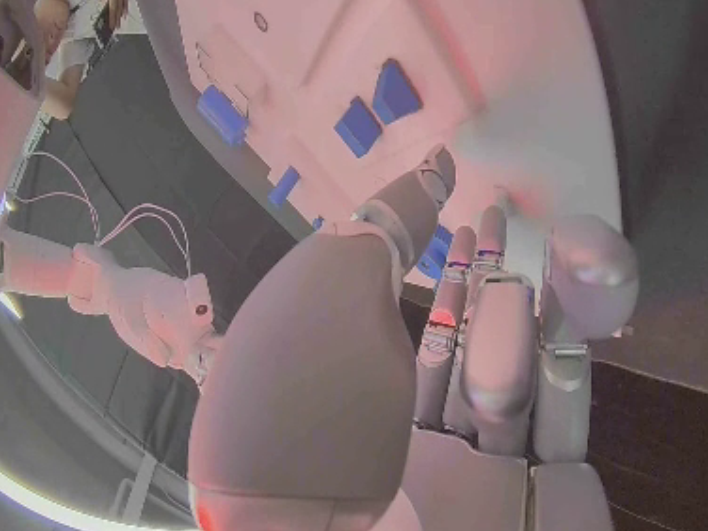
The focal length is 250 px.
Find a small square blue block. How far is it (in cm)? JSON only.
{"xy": [358, 127], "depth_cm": 13.3}
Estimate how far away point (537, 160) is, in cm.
10.6
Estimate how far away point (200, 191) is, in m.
1.02
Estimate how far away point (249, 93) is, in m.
0.17
